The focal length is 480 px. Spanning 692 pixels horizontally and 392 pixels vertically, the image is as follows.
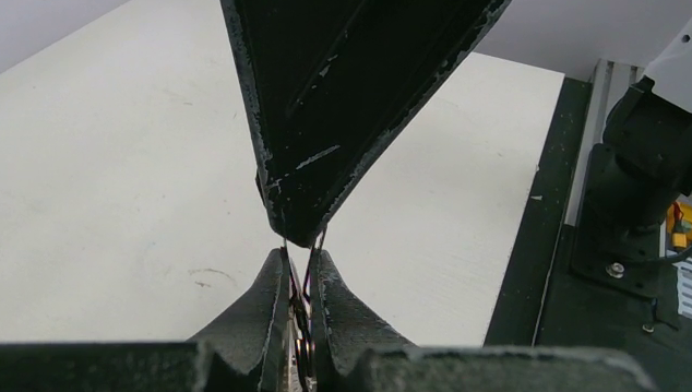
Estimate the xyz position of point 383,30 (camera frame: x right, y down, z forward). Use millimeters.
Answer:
(8, -36, 105)

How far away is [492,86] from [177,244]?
449mm

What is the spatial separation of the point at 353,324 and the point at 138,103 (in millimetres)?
592

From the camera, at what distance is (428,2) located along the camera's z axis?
10.1cm

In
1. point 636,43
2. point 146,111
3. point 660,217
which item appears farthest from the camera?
point 636,43

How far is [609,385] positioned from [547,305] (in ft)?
1.378

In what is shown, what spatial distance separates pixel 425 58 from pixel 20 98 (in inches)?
26.32

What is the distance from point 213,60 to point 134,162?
22.4 centimetres

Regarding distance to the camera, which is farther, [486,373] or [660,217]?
[660,217]

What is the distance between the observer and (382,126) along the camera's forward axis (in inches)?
4.52

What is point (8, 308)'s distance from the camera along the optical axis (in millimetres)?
381

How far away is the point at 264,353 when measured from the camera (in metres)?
0.069

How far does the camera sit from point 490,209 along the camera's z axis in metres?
0.488

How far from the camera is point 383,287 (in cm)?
41.6

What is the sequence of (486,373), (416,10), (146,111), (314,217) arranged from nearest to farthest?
(486,373), (416,10), (314,217), (146,111)

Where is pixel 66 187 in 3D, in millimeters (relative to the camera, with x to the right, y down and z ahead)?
(-300, -10, 484)

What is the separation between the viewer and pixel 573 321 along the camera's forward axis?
405 millimetres

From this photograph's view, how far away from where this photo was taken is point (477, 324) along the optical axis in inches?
15.57

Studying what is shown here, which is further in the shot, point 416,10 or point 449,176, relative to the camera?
point 449,176

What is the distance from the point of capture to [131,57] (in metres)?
0.669

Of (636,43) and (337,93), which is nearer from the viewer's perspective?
(337,93)

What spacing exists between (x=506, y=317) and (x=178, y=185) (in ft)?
1.128

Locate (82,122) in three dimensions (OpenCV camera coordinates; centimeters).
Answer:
(-32.6, -9.1, 56.0)
